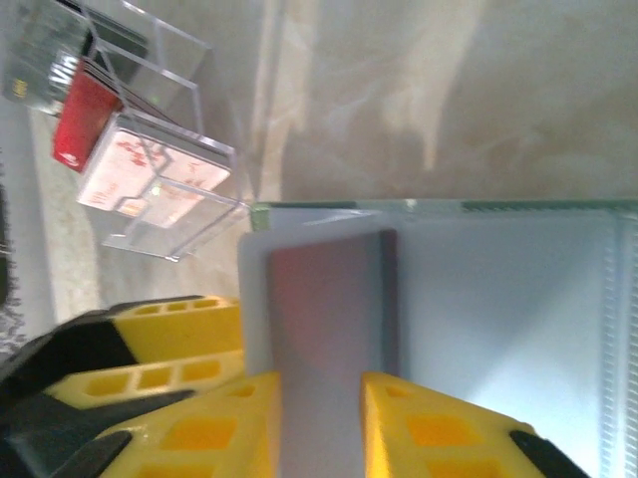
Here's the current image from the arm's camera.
Relative to the camera, the reddish-grey credit card seen at 329,319 sits at a depth of 10.9 cm.
From the lens, point 604,93 is about 9.3 cm away.
The segment joining the reddish-grey credit card seen at 329,319 and the card holder seen at 498,299 has a length of 5.1 cm.
In camera coordinates, the tray seen at 150,149 has a depth of 18.0 cm.
The segment joining point 353,77 and the tray seen at 150,149 has a length of 9.9 cm.
The depth offset of point 170,153 relative to the card holder seen at 498,299 is 6.6 cm.
